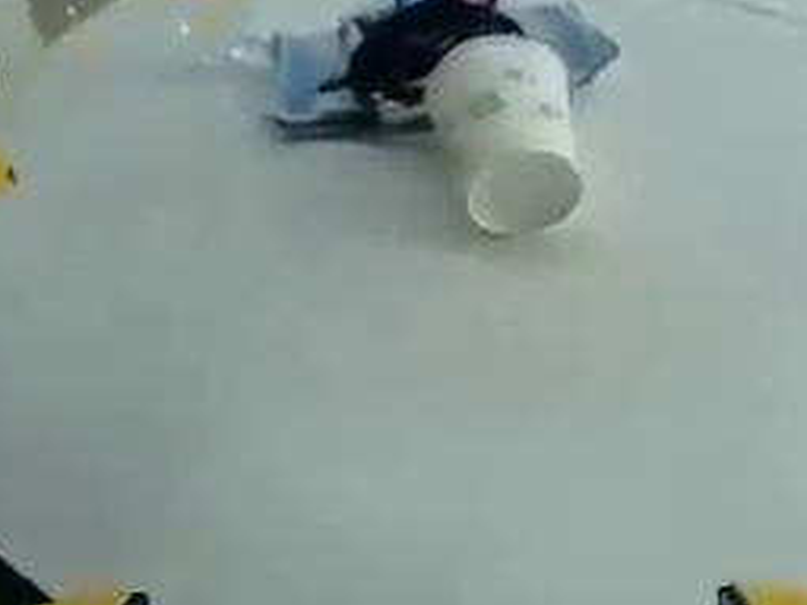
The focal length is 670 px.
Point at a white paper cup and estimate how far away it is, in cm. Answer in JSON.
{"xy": [498, 96], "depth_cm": 28.4}
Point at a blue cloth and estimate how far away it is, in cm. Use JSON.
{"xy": [308, 64], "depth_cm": 40.7}
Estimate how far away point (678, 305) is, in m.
0.269
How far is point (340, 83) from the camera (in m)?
0.390
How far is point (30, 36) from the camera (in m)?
1.698
